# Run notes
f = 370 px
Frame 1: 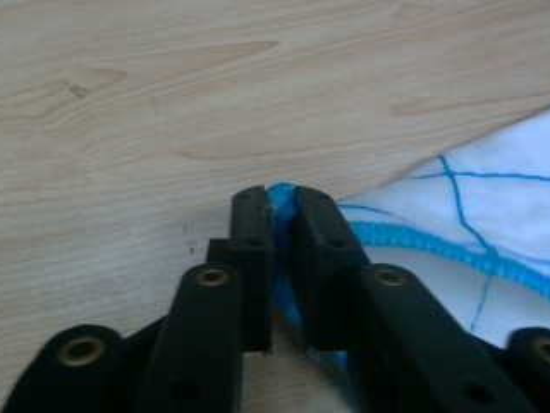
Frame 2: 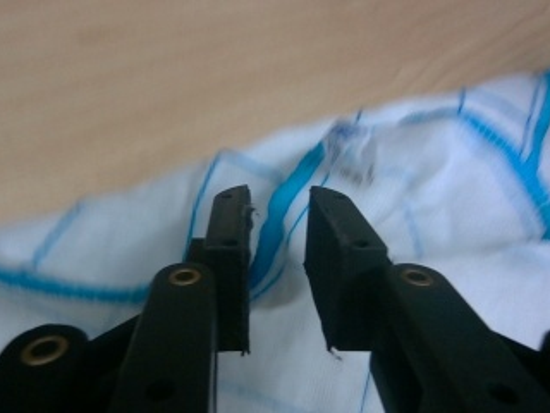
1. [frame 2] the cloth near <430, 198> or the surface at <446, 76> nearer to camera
cloth near <430, 198>
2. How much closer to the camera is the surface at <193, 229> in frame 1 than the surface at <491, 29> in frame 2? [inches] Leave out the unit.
5.8
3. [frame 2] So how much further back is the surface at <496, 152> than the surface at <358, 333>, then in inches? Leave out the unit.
5.3
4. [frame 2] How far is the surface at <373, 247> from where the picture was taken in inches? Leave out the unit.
3.1
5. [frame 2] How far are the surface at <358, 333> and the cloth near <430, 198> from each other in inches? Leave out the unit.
5.1
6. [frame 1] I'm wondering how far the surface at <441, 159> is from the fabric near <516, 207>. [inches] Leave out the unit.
1.2
